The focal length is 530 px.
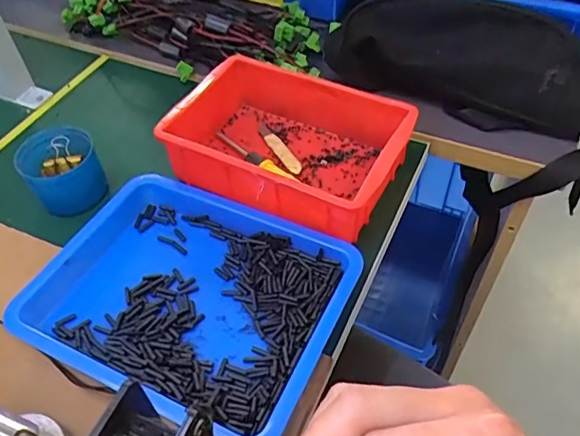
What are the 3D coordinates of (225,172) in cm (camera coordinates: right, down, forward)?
(-5.4, -3.7, 44.0)

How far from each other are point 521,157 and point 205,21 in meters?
0.36

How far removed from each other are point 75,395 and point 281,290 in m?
0.16

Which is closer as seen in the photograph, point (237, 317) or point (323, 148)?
point (237, 317)

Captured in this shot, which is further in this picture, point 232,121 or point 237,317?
point 232,121

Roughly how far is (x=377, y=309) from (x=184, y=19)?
762 mm

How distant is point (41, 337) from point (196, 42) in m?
0.36

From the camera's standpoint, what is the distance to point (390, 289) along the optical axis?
1149mm

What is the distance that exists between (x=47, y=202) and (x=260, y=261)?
200mm

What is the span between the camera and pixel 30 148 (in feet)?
1.54

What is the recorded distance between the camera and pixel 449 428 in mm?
201

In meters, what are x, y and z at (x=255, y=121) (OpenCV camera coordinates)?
(-0.036, -0.100, 0.549)

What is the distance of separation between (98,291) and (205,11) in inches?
13.49

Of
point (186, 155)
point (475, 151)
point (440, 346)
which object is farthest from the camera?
point (440, 346)

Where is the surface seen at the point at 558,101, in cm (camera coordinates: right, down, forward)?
(25.8, -11.2, 51.0)

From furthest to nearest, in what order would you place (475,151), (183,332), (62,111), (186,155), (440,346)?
1. (440,346)
2. (62,111)
3. (475,151)
4. (186,155)
5. (183,332)

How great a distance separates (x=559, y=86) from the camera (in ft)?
1.64

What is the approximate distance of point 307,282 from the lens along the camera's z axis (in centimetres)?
40.6

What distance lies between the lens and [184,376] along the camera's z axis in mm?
357

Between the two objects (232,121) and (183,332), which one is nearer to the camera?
(183,332)

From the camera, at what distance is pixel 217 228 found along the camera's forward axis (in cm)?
45.3

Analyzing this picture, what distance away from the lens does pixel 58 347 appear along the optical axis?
1.178 feet

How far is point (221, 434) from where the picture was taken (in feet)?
1.04
